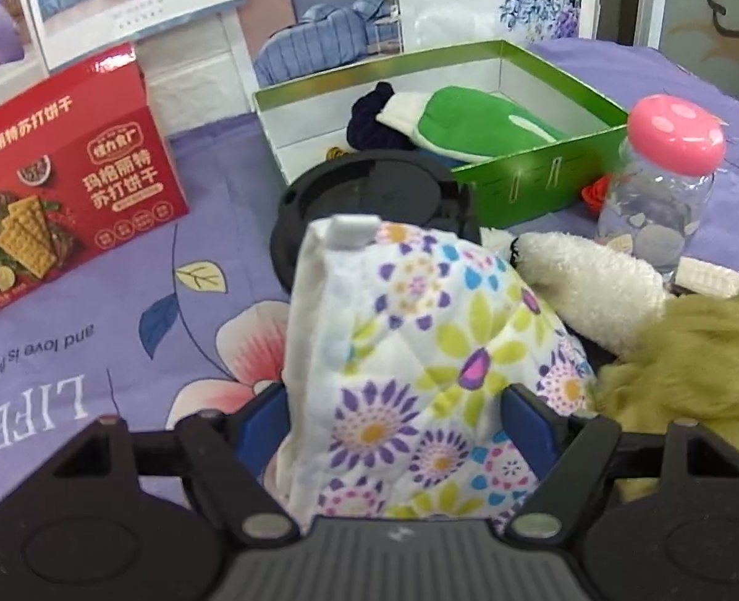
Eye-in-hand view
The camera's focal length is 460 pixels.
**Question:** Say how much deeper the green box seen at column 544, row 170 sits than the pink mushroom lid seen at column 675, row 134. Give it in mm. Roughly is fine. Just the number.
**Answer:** 100

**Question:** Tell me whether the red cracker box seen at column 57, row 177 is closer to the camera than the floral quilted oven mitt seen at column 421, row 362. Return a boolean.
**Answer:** false

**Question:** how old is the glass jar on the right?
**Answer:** Can't tell the jar's age from a photo.

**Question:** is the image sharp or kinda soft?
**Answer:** It's a bit soft, with fine detail smeared in places.

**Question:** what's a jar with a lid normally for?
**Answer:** It's normally used for storing small items or food.

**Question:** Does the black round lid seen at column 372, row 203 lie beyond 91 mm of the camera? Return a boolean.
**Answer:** true

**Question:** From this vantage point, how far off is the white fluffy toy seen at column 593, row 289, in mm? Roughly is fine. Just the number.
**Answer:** 211

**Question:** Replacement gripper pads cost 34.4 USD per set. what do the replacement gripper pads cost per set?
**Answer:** They cost 34.4 USD per set.

